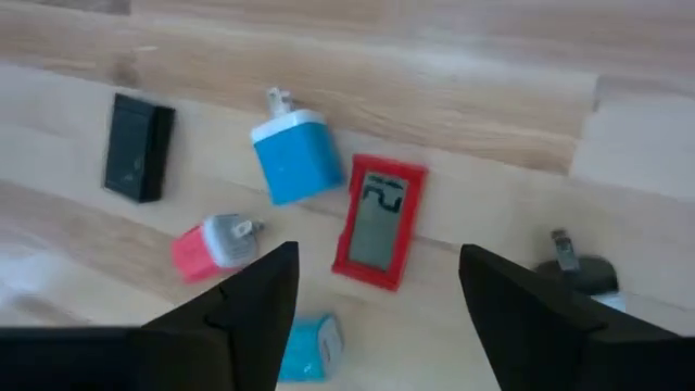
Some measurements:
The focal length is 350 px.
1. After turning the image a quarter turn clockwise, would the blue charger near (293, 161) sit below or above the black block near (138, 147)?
below
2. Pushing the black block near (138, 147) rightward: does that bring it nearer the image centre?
yes
